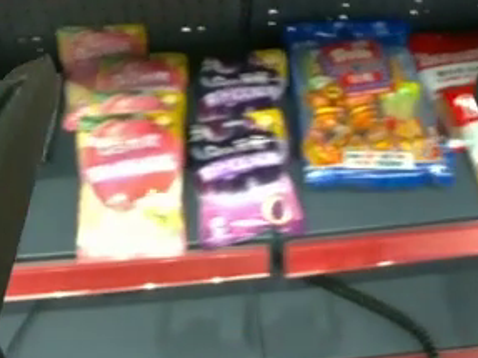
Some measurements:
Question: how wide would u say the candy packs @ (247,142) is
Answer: 11.4 centimetres

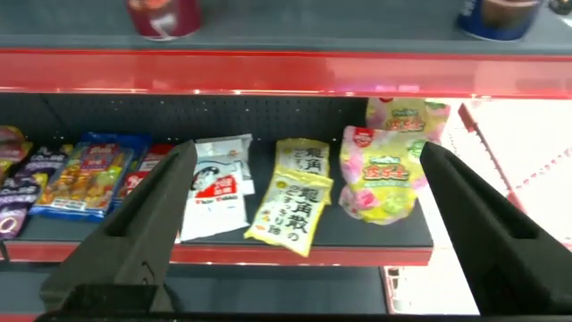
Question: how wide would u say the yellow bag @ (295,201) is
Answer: 12.3 centimetres

